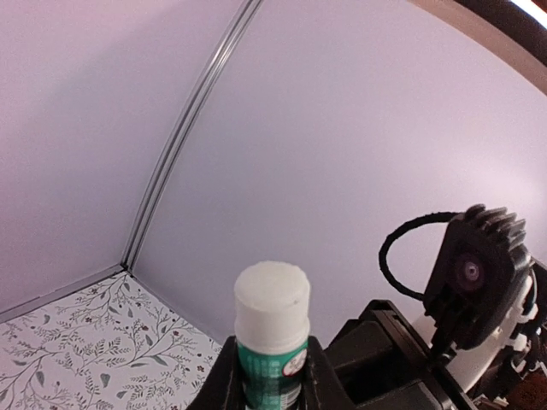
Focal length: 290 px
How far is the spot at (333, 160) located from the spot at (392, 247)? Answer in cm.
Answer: 22.5 centimeters
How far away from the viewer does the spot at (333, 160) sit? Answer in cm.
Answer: 59.4 centimeters
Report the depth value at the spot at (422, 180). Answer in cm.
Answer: 55.2 centimeters
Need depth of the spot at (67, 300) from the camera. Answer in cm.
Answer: 48.7 centimeters
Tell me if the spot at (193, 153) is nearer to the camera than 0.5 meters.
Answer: No
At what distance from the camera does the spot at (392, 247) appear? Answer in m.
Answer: 0.581 meters
